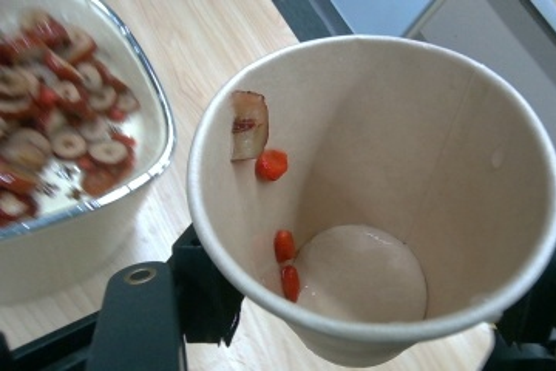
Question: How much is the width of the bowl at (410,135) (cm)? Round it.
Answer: 7 centimetres

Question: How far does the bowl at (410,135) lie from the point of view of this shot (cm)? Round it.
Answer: 11 centimetres

